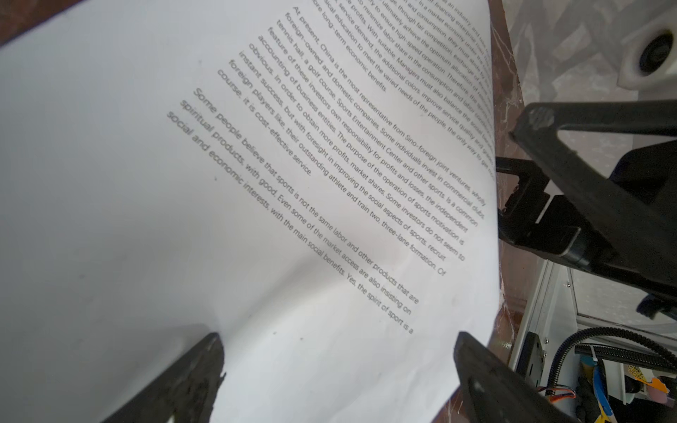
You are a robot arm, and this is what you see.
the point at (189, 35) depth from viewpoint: 9.0 cm
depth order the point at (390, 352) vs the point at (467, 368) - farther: The point at (390, 352)
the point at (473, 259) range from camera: 15.6 cm
